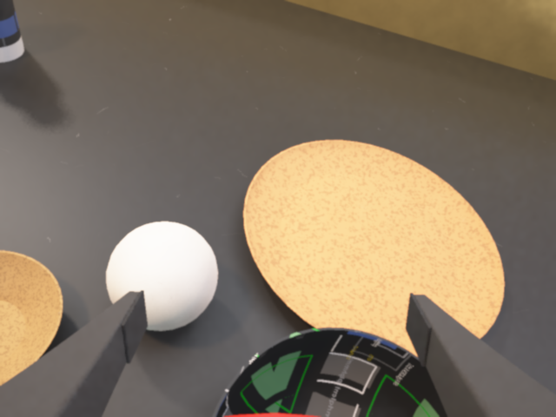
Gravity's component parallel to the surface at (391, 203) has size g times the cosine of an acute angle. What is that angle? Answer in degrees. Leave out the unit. 90
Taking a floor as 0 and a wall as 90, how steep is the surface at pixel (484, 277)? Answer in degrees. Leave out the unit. 21
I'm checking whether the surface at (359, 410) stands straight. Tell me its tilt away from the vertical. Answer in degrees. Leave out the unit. 45
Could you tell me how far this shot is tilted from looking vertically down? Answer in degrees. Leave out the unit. 43
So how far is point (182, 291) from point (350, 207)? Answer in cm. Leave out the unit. 19.2
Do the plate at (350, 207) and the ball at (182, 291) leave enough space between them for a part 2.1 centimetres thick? yes
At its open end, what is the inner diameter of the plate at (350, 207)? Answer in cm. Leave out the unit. 21.6
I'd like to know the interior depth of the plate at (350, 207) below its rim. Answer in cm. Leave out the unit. 1.3
